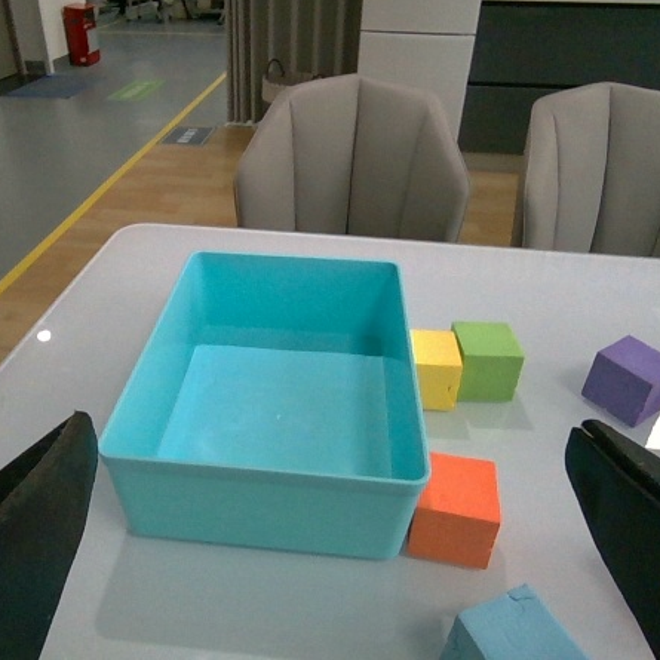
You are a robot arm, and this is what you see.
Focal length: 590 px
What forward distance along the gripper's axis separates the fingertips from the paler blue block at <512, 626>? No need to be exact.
About 0.14 m along the axis.
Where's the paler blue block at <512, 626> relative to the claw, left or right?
Pretty sure it's right.
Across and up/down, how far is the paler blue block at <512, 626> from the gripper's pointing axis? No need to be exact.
Shift 0.14 m to the right and 0.28 m down.
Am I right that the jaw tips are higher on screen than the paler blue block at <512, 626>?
Yes.
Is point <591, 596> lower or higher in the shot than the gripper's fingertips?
In the shot, point <591, 596> appears lower than the gripper's fingertips.
